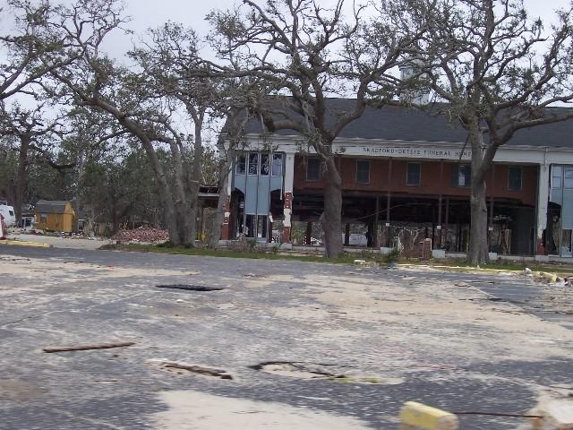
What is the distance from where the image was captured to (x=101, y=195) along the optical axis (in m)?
61.1

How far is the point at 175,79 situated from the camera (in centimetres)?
2516

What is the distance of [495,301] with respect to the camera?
39.3ft

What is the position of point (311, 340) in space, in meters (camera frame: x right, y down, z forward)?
(0.27, 1.35, 7.29)

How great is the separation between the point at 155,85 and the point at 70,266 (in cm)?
1221

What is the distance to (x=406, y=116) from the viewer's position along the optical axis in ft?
148

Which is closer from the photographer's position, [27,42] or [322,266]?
[322,266]

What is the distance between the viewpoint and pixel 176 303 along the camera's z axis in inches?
372

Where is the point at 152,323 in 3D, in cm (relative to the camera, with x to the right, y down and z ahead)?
(-154, 125, 780)

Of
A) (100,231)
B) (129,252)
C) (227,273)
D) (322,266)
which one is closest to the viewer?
(227,273)

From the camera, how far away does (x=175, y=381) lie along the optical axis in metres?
5.42

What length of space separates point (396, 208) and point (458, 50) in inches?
854

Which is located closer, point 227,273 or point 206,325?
point 206,325

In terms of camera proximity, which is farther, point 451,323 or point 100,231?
point 100,231

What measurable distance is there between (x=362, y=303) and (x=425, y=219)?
40.5 metres

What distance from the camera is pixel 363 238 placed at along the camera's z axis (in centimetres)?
7200

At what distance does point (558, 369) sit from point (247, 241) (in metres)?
25.0

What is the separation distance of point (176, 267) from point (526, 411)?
38.4 feet

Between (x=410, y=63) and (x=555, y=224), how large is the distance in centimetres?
2458

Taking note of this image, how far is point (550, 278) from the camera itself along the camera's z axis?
57.8ft

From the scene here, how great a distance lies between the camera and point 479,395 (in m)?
5.29

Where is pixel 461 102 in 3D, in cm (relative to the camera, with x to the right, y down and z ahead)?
(660, -424, 2553)

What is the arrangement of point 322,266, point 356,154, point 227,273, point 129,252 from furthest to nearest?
point 356,154 > point 129,252 > point 322,266 > point 227,273
